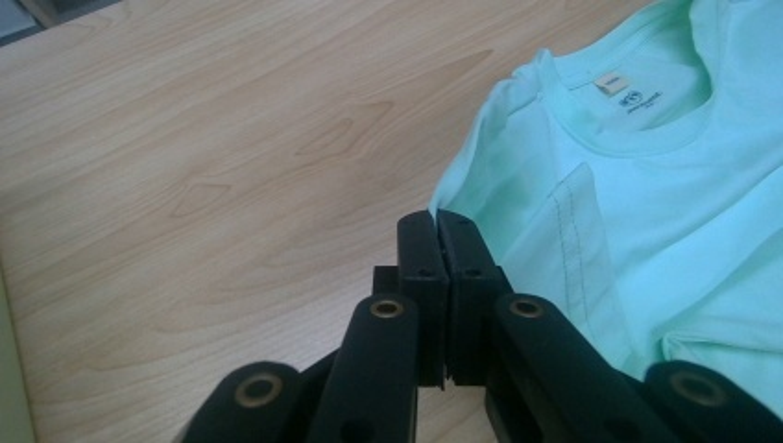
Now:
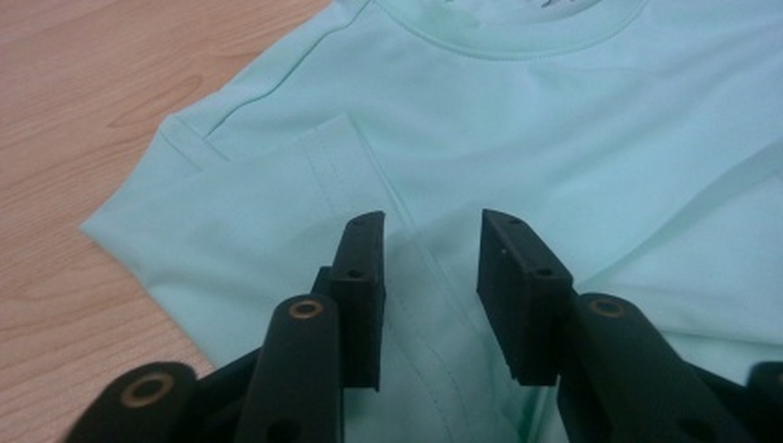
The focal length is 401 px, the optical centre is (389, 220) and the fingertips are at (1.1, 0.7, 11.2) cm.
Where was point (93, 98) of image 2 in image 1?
[280, 136]
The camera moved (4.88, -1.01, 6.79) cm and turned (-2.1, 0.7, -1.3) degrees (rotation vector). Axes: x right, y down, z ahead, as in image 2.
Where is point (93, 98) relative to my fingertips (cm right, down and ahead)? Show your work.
In image 1: (280, 136)
Lens distortion: small
With the camera's turn undone = (280, 136) rotated by (2.1, -0.7, 1.3) degrees = (276, 118)
Parallax in x = 276 - 93 = 183 px
Pixels from centre = 276 - 389 = -113 px
Depth = (focal length · move right - pixels from centre · move ahead) / parallax = (401 · 4.88 - (-113) · 6.79) / 183 = (1956.88 - (-767.27)) / 183 = 2724.15 / 183 = 14.9 cm
Right of the camera ≈ -11.2 cm
Down from the camera ≈ -4.6 cm
From the fingertips = (right, down, depth) - fingertips = (-11.2, -4.6, 14.9) - (1.1, 0.7, 11.2) = (-12.3, -5.3, 3.7) cm
Would the fingertips close on that exact spot? no
